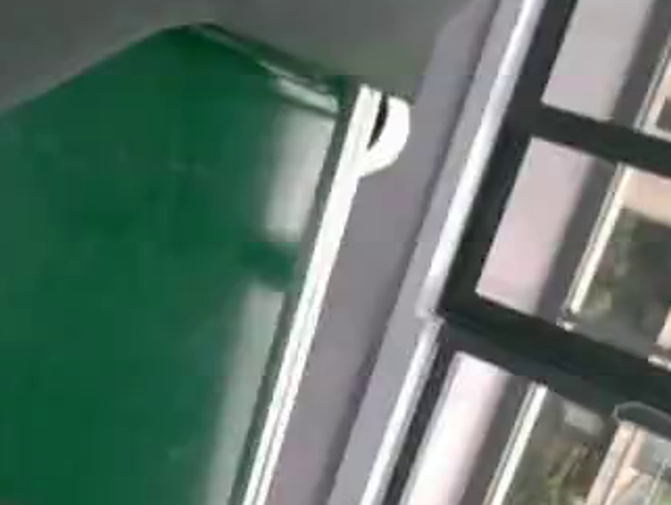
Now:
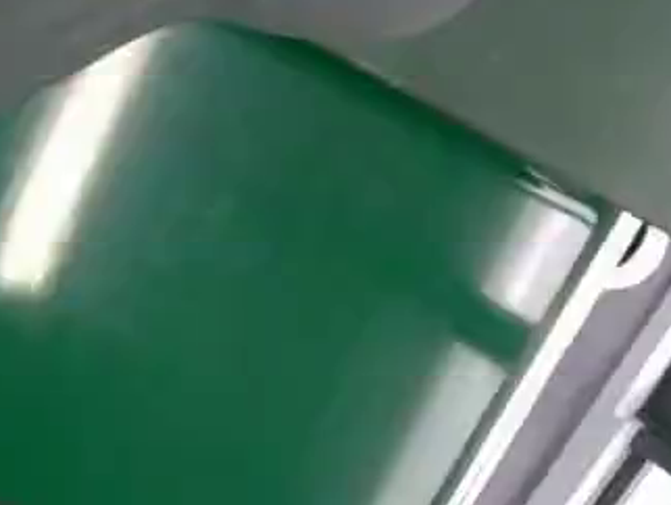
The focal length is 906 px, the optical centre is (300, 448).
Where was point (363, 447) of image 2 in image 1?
[167, 379]
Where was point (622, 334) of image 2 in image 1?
[405, 238]
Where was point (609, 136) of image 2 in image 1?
[321, 14]
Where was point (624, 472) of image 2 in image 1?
[438, 369]
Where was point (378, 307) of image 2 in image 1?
[143, 232]
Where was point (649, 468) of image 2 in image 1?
[459, 359]
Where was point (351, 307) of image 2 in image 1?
[115, 236]
